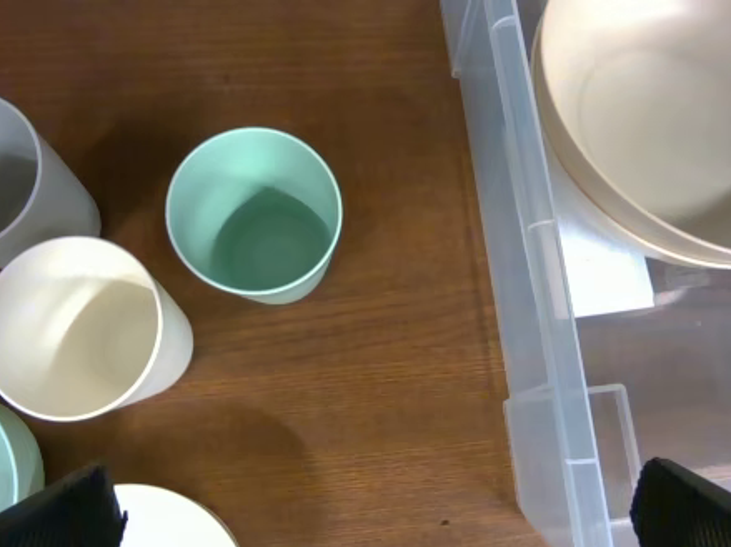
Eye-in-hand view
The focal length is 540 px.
If this image had been mistakenly mirrored left-to-right, on which side of the green cup at 253,197 would the white cup at 84,325 appear, left or right?
A: left
B: right
B
As the camera sees it, are both 'the gripper isn't right of the white cup at 84,325' and 'the white cup at 84,325 isn't left of the gripper' true?
A: yes
B: no
B
Shifting the gripper to the camera's right: is that moving closer to the green cup at 253,197?
A: no
B: yes
A
